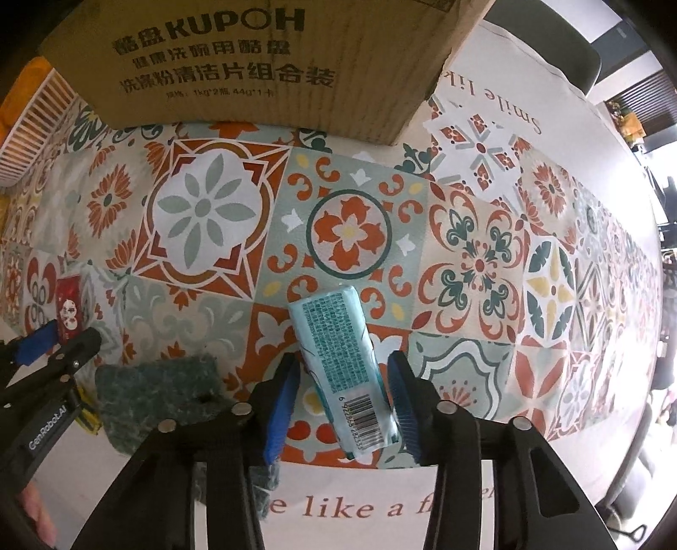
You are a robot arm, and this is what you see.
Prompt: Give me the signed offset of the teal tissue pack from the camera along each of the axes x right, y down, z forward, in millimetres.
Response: -4, 12, 94

